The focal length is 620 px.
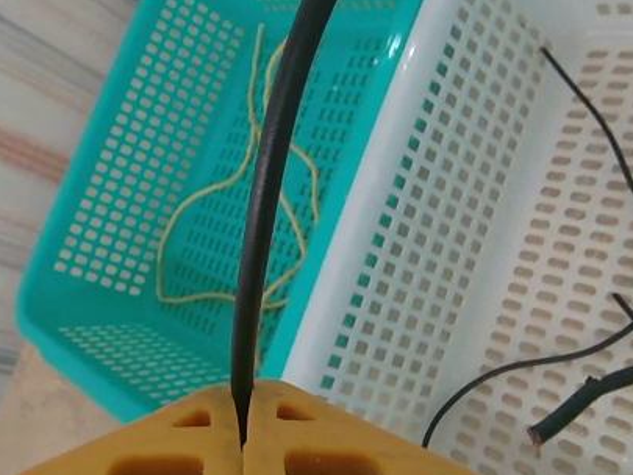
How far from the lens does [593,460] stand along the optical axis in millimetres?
312

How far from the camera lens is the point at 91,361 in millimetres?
391

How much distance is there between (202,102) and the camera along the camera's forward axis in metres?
0.521

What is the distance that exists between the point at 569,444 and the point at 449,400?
0.059m

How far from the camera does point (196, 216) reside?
517 millimetres

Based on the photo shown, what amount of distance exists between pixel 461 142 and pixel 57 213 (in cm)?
30.5

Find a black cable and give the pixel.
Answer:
(247, 289)

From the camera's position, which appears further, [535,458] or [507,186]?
[507,186]

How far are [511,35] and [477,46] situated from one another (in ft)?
0.091

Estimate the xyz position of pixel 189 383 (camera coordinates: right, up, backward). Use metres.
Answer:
(-0.082, -0.094, -0.397)

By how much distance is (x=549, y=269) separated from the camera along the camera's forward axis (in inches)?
13.62

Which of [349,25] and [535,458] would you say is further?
[349,25]

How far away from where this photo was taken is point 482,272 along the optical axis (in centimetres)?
35.7

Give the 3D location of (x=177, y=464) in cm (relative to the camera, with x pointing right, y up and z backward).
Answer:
(-1.6, -2.7, -7.3)

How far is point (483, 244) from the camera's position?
357mm

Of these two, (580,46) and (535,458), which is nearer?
(535,458)

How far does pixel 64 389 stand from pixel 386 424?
35.2 cm

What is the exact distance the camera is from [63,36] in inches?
25.06
